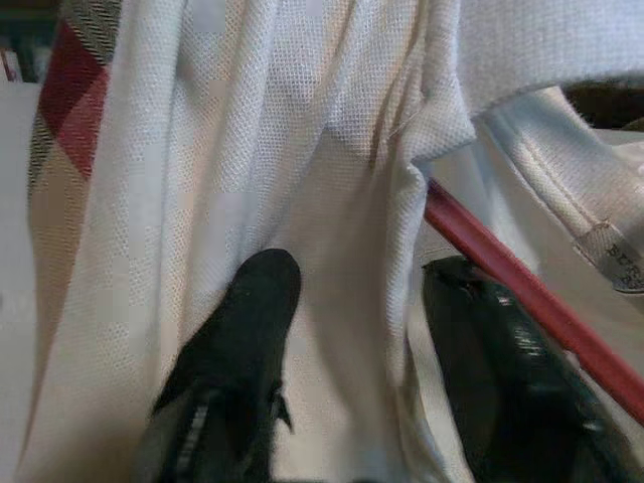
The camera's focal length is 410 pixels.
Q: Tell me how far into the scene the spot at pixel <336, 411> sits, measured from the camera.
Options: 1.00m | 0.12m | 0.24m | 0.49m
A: 0.12m
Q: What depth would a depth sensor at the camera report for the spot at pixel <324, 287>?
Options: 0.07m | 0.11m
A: 0.11m
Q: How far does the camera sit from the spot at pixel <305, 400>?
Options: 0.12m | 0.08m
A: 0.12m
